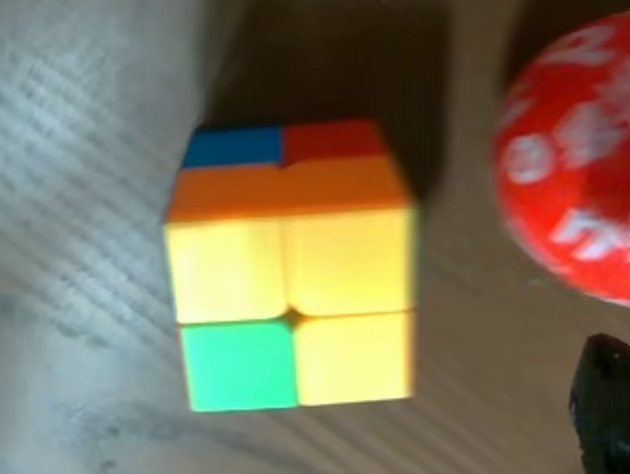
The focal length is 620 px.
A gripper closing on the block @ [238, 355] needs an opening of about 0.9in.
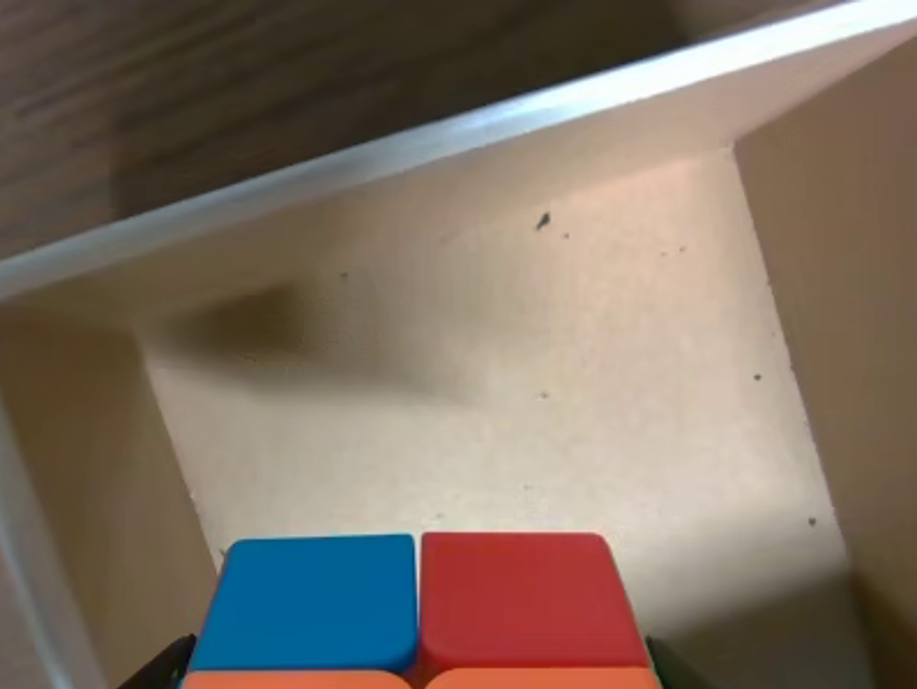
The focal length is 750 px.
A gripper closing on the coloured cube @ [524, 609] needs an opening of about 0.9in.
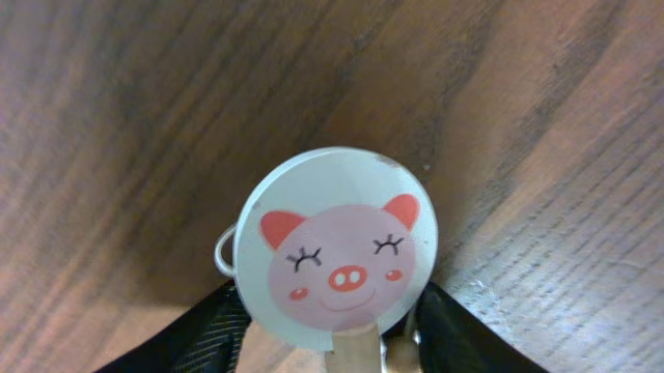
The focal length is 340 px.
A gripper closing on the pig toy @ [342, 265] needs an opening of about 1.4in.
